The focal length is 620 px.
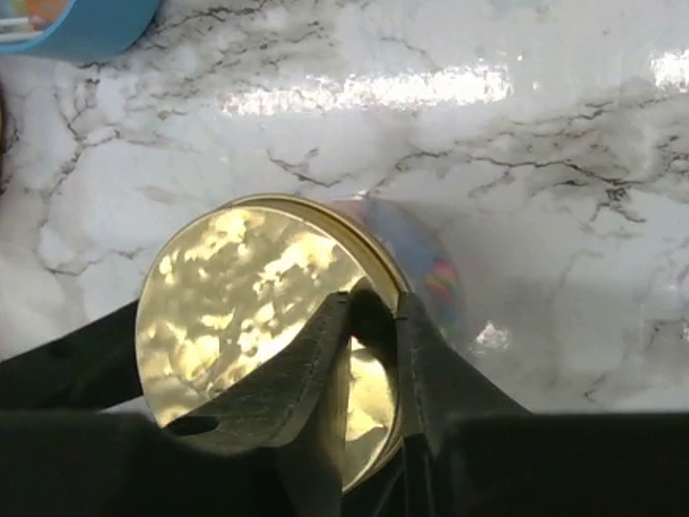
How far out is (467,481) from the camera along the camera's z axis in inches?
1.45

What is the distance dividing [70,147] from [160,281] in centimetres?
12.5

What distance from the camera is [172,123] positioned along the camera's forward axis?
9.67 inches

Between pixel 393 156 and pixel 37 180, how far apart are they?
16.5cm

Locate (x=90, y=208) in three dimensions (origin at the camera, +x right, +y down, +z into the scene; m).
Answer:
(-0.107, -0.021, 0.270)

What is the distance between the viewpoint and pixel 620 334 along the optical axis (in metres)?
0.19

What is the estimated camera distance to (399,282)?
0.16 m

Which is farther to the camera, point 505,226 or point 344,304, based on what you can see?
point 505,226

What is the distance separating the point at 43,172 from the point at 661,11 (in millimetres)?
249

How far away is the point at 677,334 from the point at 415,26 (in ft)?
0.42

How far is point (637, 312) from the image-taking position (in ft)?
0.61

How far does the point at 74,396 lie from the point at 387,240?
0.351 feet

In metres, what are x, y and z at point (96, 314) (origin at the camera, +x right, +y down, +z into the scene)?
(-0.106, 0.024, 0.278)

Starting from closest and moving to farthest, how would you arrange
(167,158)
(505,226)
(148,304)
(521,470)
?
1. (521,470)
2. (148,304)
3. (505,226)
4. (167,158)

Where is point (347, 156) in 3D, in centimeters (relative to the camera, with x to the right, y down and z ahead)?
(0.1, -3.6, 21.8)

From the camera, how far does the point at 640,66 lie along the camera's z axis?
175 millimetres

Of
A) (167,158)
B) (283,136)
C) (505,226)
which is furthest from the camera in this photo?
(167,158)

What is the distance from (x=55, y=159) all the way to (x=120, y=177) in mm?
35

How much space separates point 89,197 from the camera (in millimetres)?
269

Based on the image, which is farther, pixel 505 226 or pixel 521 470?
pixel 505 226

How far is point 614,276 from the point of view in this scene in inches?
7.42

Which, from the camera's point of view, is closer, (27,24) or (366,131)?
(366,131)

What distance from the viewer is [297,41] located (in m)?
0.22
